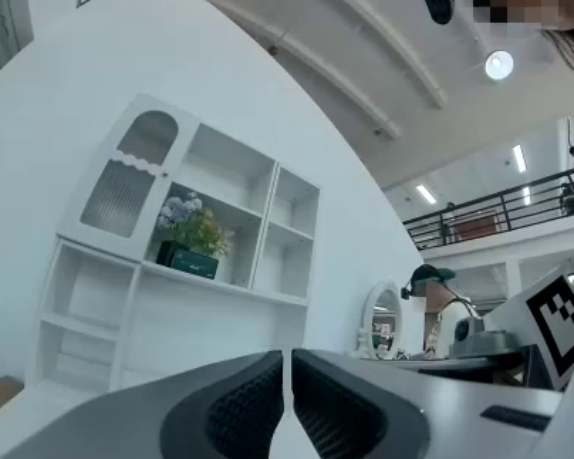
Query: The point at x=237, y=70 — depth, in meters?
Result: 1.45
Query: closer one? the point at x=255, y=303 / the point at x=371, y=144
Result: point at x=255, y=303
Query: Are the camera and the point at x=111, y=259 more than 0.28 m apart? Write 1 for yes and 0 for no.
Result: 1
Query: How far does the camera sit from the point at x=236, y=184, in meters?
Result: 1.16
